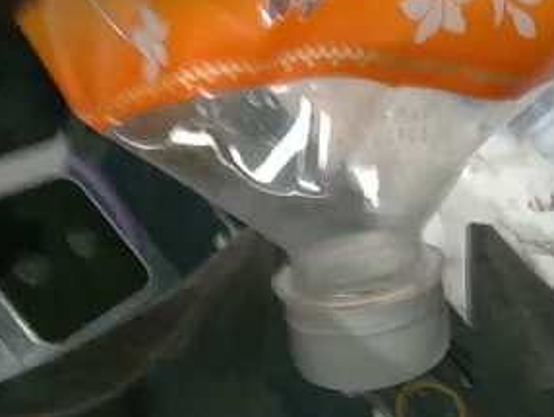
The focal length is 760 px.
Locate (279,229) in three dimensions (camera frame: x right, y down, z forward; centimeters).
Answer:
(0.1, 0.3, 12.6)

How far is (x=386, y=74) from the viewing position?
108mm

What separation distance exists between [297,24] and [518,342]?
0.054 metres

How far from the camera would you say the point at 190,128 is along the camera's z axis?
12.1 centimetres

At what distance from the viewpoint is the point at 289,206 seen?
12.2cm

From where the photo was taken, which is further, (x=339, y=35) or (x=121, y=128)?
(x=121, y=128)

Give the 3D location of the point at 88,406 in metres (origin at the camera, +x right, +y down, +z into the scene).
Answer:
(-0.016, 0.017, 0.071)

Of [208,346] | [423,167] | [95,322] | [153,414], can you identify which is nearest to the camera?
[153,414]

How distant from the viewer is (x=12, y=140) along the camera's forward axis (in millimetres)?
179

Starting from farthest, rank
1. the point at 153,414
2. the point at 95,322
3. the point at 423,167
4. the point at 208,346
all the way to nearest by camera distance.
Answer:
the point at 95,322, the point at 423,167, the point at 208,346, the point at 153,414

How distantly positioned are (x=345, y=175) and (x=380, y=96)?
0.014 metres

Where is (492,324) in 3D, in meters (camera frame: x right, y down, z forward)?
(0.026, 0.014, 0.091)

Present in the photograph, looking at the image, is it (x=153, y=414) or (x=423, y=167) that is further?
(x=423, y=167)

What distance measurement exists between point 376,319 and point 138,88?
0.174ft

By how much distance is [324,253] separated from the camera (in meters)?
0.126

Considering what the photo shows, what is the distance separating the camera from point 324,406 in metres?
0.537

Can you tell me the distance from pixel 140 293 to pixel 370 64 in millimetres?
129

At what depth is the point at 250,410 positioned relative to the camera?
115mm

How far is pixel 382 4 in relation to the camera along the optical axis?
10.4 centimetres

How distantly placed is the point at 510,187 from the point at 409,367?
13.77 inches

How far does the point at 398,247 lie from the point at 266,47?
3.9 cm

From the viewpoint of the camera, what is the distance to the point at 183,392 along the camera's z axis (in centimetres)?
8.4
